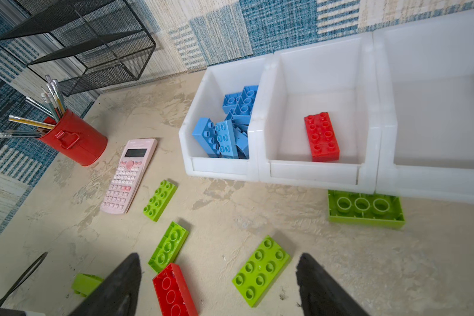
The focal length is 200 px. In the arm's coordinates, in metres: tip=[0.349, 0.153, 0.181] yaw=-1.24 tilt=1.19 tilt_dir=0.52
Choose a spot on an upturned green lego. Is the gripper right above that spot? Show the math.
Upturned green lego: pixel (366, 207)
Where the gripper would land: (281, 300)
Offset right in the image ≈ 0.107 m
Offset up in the image ≈ 0.072 m
Image right, in the arm's axes = (cos(yaw), sin(yaw)) = (cos(-1.24), sin(-1.24)) = (0.325, -0.946)
Image up, in the arm's axes = (-sin(yaw), cos(yaw)) = (0.946, 0.325)
Move = offset right × image right + offset up × image up = 0.107 × (0.325, -0.946) + 0.072 × (0.946, 0.325) = (0.103, -0.078) m
New position = tip + move = (0.349, 0.153) + (0.103, -0.078) = (0.452, 0.075) m
Length of the move = √(0.103² + (-0.078)²) = 0.129 m
Lined up (within 0.02 m)? 0.129 ≥ 0.02, so no
